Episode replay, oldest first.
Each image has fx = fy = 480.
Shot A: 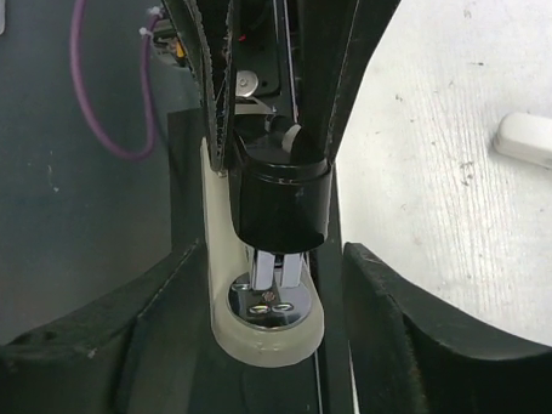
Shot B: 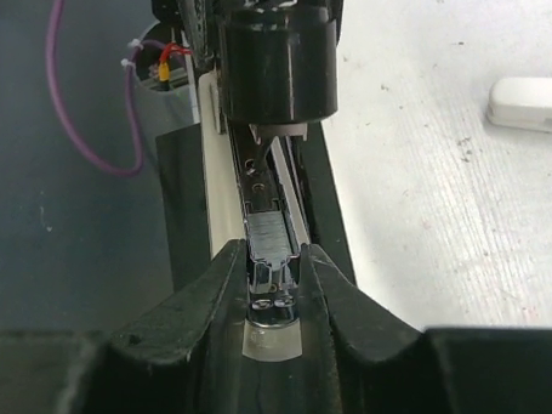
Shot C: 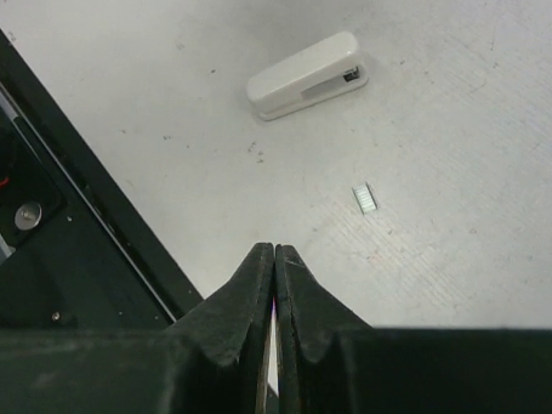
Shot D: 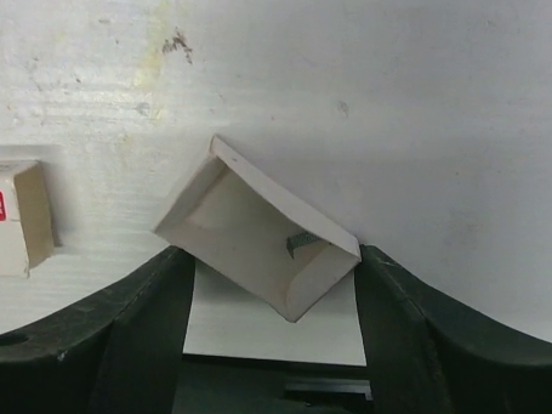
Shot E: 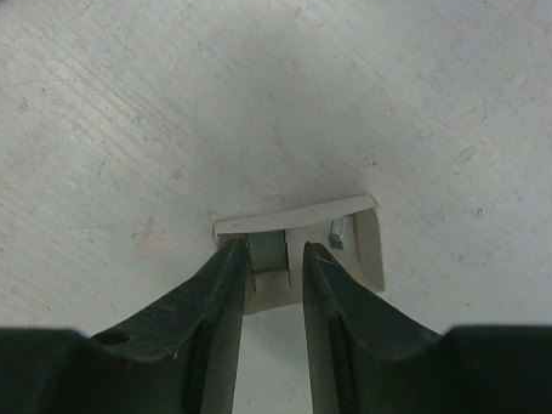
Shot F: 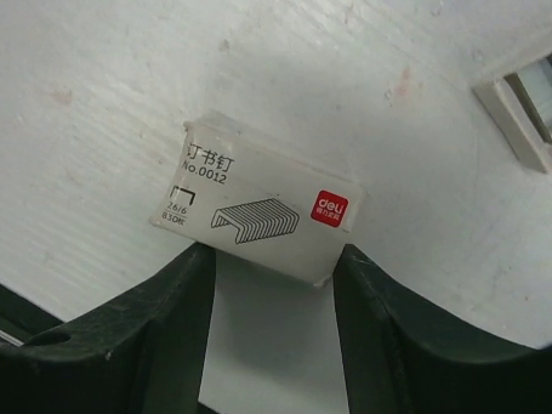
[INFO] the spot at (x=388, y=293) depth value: 10.0 cm.
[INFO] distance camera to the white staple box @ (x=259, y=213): 13.2 cm.
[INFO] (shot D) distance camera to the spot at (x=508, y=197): 13.8 cm.
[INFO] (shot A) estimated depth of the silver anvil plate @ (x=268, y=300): 14.4 cm.
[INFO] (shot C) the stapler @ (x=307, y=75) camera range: 39.1 cm.
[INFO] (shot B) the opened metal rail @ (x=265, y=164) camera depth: 15.0 cm.
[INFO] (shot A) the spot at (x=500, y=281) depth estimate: 40.1 cm.
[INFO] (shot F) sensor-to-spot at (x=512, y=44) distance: 13.1 cm.
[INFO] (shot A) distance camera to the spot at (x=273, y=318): 14.3 cm.
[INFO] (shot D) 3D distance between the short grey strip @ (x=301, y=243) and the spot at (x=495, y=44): 7.5 cm.
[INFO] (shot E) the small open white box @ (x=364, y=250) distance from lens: 16.6 cm.
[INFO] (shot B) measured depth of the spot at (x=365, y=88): 44.9 cm.
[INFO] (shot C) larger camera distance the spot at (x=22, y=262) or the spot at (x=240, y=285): The spot at (x=22, y=262).
